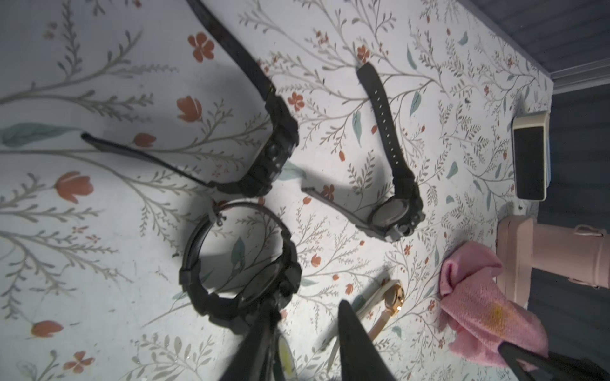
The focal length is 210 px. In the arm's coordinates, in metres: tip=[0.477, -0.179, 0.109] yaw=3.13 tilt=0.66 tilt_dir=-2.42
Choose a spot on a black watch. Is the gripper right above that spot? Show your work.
Black watch: at (221, 307)
Spot straight below the gripper: (249, 253)
Error right in the image ≈ -0.026 m
Error up in the image ≈ -0.021 m
Image right, in the arm's axes = (cos(yaw), sin(yaw)) = (cos(3.13), sin(3.13)) = (-1.000, 0.012)
Image up, in the arm's axes = (-sin(yaw), cos(yaw)) = (-0.012, -1.000)
Move = error right * image right + error up * image up = -0.026 * (-1.000, 0.012) + (-0.021) * (-0.012, -1.000) = (0.026, 0.021) m
New position = tip + move = (0.477, -0.179) + (0.026, 0.021) = (0.503, -0.158) m
Distance to move = sqrt(0.026^2 + 0.021^2) = 0.033 m
Lined up (within 0.02 m)? 0.033 >= 0.02, so no
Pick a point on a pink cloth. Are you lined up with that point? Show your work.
Pink cloth: at (488, 320)
Spot straight below the gripper: (249, 253)
Error right in the image ≈ 0.271 m
Error up in the image ≈ -0.105 m
Image right, in the arm's axes = (cos(yaw), sin(yaw)) = (cos(3.13), sin(3.13)) = (-1.000, 0.012)
Image up, in the arm's axes = (-sin(yaw), cos(yaw)) = (-0.012, -1.000)
Move = error right * image right + error up * image up = 0.271 * (-1.000, 0.012) + (-0.105) * (-0.012, -1.000) = (-0.270, 0.108) m
New position = tip + move = (0.477, -0.179) + (-0.270, 0.108) = (0.207, -0.071) m
Distance to move = sqrt((-0.270)^2 + 0.108^2) = 0.291 m
Lined up (within 0.02 m)? 0.291 >= 0.02, so no
